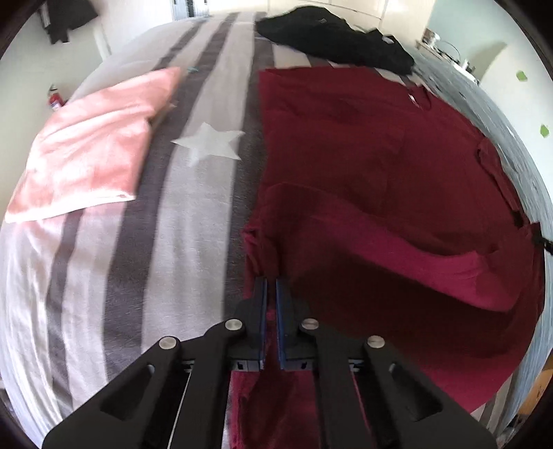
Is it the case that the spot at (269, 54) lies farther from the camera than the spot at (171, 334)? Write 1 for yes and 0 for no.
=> 1
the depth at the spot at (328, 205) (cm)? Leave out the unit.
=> 14.4
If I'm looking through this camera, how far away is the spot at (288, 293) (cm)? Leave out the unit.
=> 10.1
